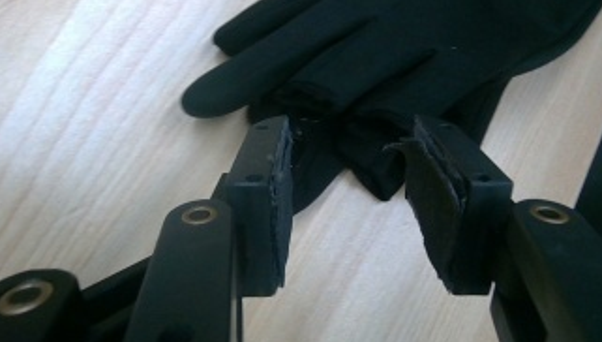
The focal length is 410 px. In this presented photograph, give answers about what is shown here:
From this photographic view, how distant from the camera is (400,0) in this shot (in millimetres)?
184

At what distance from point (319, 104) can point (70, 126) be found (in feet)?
0.321

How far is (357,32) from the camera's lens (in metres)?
0.177

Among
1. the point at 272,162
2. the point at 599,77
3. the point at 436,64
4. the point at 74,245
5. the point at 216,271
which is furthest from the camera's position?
the point at 599,77

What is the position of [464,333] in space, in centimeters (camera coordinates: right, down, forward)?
(7.1, 7.1, 17.6)

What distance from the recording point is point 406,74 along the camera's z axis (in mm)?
179

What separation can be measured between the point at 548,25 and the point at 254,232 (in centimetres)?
19.6

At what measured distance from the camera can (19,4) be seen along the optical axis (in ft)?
0.550

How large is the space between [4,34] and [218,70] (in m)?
0.085

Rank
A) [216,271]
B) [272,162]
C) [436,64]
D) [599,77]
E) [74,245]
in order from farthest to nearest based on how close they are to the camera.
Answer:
[599,77], [436,64], [74,245], [272,162], [216,271]

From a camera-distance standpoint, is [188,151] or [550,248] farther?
[188,151]

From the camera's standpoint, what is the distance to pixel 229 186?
0.080m

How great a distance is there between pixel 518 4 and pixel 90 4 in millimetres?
198

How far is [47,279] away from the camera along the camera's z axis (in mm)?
63

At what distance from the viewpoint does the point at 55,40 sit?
16.7 cm

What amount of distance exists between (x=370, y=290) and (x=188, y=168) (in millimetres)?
91

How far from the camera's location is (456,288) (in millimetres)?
86

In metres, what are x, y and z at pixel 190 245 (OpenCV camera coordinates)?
(-0.018, 0.012, 0.070)

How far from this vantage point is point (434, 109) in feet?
0.565

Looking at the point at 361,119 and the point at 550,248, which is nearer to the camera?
the point at 550,248

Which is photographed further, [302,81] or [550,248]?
[302,81]

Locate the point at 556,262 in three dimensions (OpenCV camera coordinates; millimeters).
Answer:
(39, 14, 60)

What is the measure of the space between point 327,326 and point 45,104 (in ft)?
0.464
